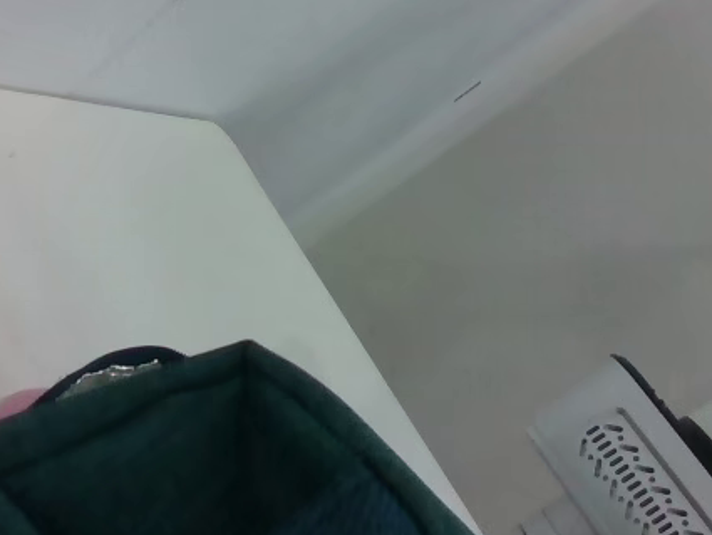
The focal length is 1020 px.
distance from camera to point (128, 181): 2.2 ft
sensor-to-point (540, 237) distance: 4.9 ft
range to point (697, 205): 4.7 ft
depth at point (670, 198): 4.7 ft
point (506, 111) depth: 4.8 ft
